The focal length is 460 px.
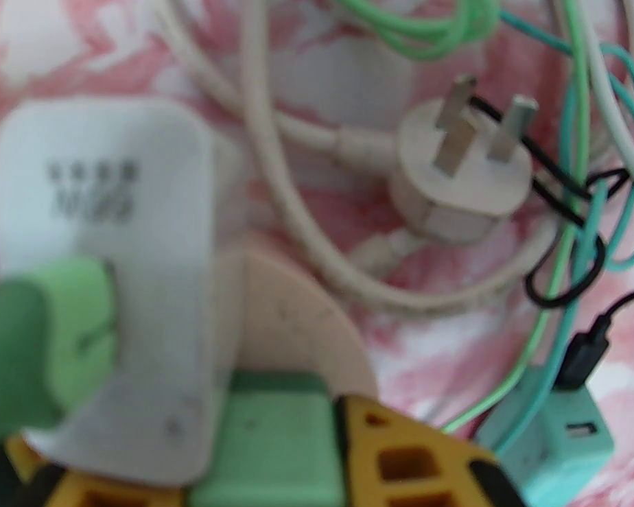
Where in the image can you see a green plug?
[269, 417]

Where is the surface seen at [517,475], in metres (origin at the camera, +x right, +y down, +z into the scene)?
(0.059, 0.065, 0.110)

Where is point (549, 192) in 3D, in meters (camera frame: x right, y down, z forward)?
(0.069, -0.016, 0.120)

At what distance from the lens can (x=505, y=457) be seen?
11.9 cm

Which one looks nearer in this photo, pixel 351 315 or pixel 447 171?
pixel 447 171

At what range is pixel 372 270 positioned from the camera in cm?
13.0

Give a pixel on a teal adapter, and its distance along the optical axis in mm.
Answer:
[550, 451], 98 mm

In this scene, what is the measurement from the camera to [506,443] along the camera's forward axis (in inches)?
4.64

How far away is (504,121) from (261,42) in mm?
65

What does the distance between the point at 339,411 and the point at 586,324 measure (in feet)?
0.355

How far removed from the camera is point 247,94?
112 mm

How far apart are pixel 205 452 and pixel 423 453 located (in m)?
0.037

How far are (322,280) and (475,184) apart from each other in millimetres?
50

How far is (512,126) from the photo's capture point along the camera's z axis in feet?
0.308

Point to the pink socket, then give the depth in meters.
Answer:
[303, 321], 0.092 meters

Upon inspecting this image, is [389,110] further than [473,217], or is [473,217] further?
[389,110]

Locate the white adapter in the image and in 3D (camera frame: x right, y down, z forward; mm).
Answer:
(106,253), at (-23, 0, 47)

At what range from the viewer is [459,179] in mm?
102

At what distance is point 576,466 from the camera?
93 millimetres

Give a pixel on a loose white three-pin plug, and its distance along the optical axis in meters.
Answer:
(462, 177), 0.102 meters

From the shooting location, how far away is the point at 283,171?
11.6cm

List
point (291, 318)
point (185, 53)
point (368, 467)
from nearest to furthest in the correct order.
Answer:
point (368, 467) < point (291, 318) < point (185, 53)
